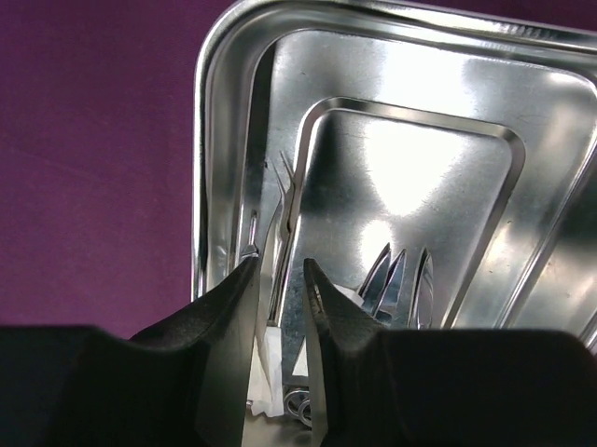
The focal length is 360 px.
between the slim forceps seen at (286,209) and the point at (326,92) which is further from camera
slim forceps seen at (286,209)
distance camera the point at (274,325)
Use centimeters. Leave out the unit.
20.4
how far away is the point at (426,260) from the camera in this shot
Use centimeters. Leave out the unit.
17.7
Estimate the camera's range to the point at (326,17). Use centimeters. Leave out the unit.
13.3
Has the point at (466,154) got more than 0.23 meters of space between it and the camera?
No
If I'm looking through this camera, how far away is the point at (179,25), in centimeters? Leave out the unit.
14.4
